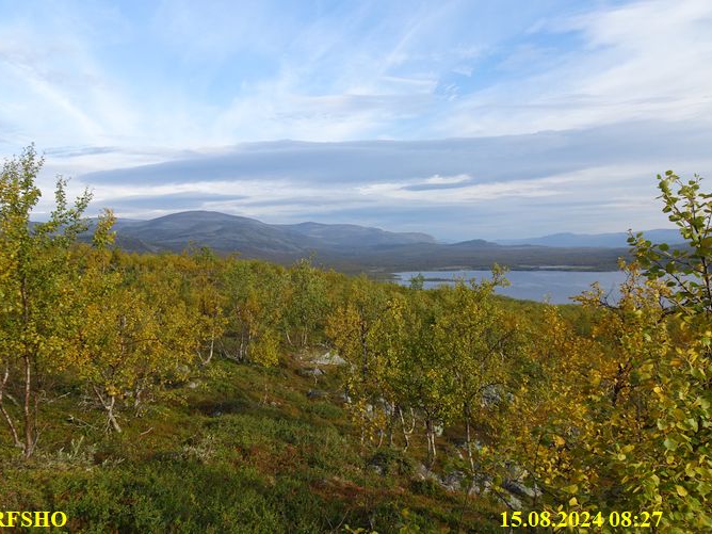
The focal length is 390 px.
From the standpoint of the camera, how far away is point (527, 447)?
14876 millimetres

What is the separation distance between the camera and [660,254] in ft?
20.8

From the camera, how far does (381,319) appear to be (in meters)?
31.2

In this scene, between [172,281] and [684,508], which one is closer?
[684,508]

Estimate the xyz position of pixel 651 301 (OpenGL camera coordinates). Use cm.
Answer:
(1162, -136, -1536)

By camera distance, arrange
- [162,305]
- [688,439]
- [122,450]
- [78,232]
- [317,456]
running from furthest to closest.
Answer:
[162,305] → [317,456] → [122,450] → [78,232] → [688,439]

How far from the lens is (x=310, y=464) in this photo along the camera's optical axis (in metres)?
23.6

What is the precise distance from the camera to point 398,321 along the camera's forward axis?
27.4 metres

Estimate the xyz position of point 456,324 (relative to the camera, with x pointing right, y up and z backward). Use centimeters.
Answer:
(722, -416, -2787)

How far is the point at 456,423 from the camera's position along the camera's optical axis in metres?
48.7

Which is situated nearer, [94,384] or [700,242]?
[700,242]

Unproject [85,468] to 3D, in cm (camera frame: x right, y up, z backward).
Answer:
(-1152, -860, -1633)

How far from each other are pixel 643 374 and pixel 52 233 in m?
19.9

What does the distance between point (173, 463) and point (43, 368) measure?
754 centimetres

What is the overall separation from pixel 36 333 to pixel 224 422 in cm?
1639

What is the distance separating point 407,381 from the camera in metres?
26.6

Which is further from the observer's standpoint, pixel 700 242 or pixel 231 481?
pixel 231 481

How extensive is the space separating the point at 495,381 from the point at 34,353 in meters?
29.0

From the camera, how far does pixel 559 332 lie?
27228 millimetres

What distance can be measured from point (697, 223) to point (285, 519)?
16086mm

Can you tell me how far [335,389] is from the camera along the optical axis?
5083 cm

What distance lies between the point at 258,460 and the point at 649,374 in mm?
21433

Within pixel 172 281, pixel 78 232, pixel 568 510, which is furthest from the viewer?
pixel 172 281
